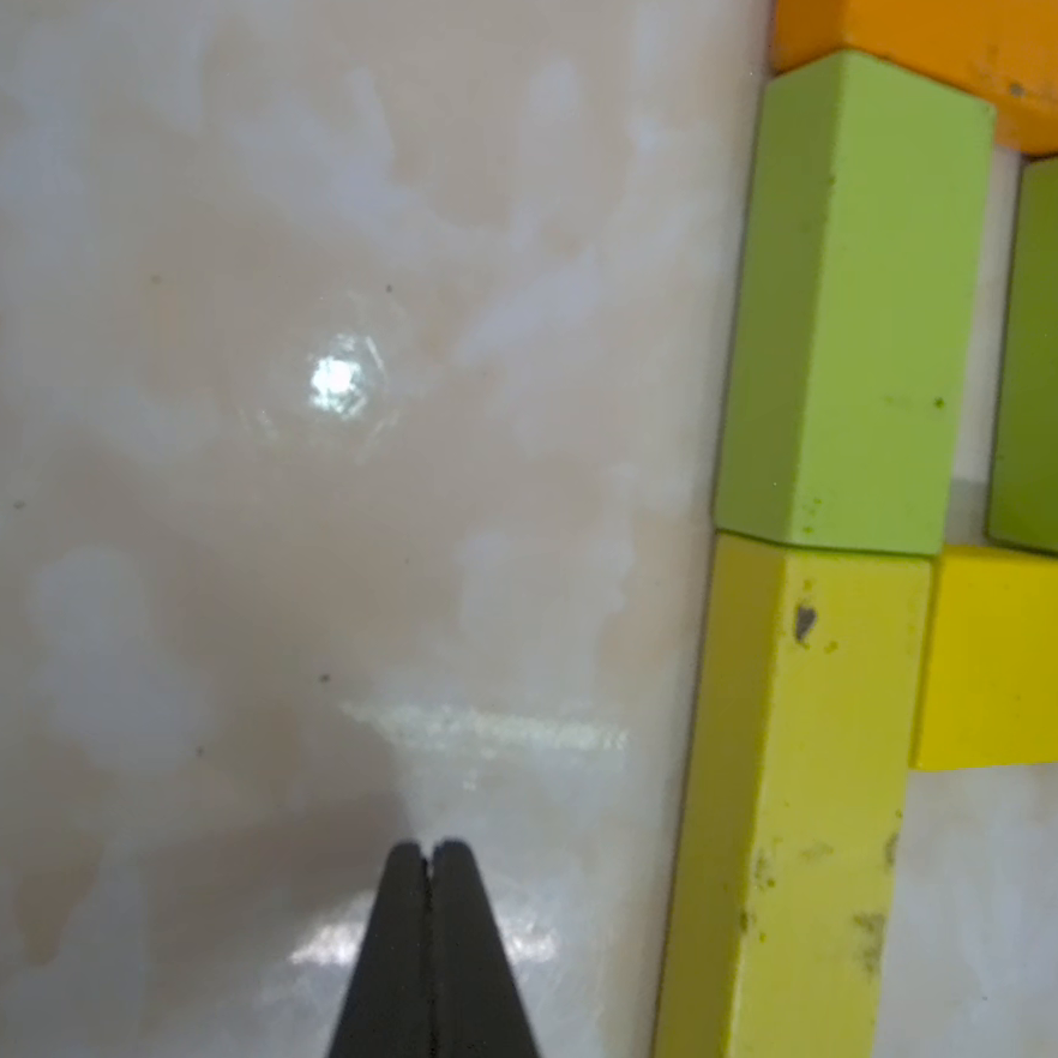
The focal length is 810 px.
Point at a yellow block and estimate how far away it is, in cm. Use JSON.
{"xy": [817, 620], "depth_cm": 10.8}
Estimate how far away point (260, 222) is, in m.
0.09
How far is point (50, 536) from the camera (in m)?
0.09
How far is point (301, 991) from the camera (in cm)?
9.9
